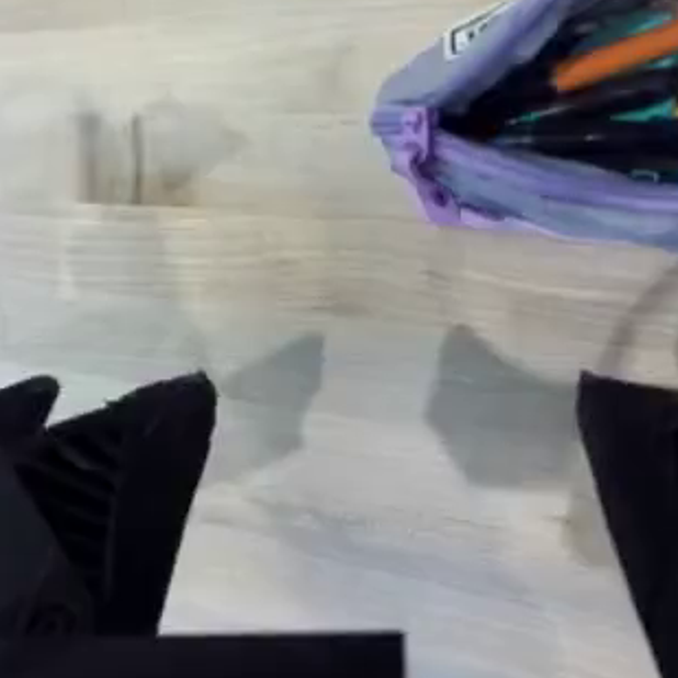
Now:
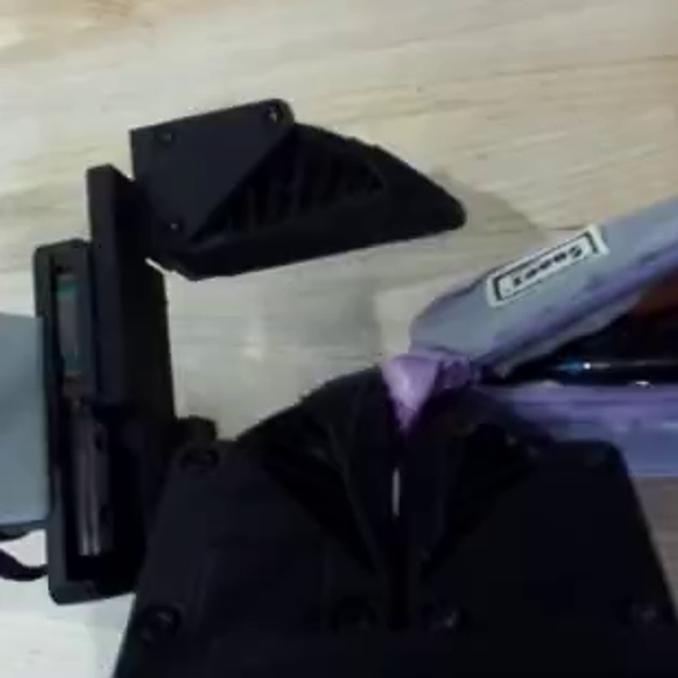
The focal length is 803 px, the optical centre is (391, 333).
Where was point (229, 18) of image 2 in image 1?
out of view
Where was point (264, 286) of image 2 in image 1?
[238, 52]
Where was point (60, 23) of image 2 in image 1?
out of view
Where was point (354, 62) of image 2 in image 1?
out of view
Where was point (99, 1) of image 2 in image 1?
out of view
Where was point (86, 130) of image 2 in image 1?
out of view
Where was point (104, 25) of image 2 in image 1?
out of view
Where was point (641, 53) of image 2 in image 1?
out of view
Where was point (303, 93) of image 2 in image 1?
out of view
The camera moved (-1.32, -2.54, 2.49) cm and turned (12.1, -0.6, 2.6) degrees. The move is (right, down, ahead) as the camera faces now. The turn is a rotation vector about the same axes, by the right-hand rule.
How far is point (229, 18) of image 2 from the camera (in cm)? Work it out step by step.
In image 1: out of view, so can't triangulate
Depth by eye ≈ 40.9 cm
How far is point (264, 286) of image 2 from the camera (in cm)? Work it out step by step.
In image 1: (238, 52)
Lens distortion: small
Corrected for the turn = (238, 52) rotated by (-12.1, 0.6, -2.6) degrees = (246, 239)
Parallax in y = 239 − 286 = -47 px
Pixels from centre = 239 − 333 = -94 px
Depth = (focal length × move down − pixels from centre × move ahead) / parallax = (803 × (-2.54) − (-94) × 2.49) / (-47) = (-2039.62 − (-234.06)) / (-47) = -1805.56 / (-47) = 38.4 cm
